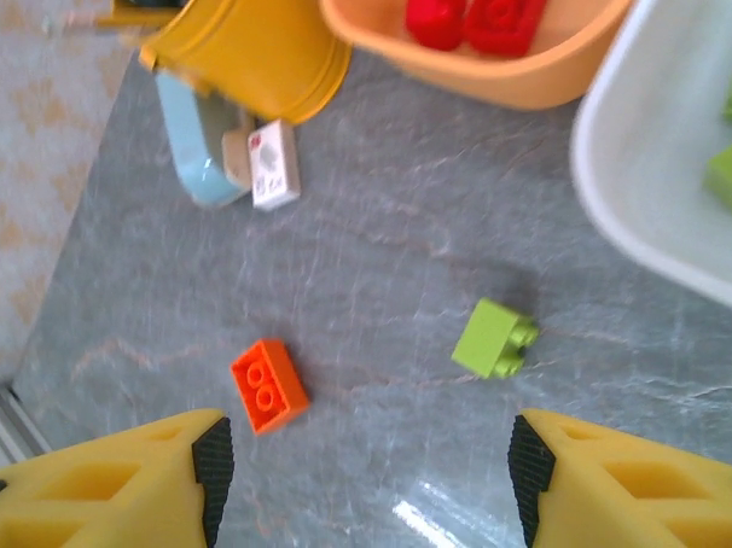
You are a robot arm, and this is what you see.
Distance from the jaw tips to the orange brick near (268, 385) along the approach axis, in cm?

15.3 cm

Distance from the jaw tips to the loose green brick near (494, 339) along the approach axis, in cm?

10.3 cm

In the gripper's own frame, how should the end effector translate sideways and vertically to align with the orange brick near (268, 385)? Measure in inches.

2.4 in left; 4.9 in down

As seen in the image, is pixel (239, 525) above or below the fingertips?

below

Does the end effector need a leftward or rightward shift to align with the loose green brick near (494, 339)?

right

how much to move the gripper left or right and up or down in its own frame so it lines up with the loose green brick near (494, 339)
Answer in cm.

5.6 cm right; 5.3 cm down

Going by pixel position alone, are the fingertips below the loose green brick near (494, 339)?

yes

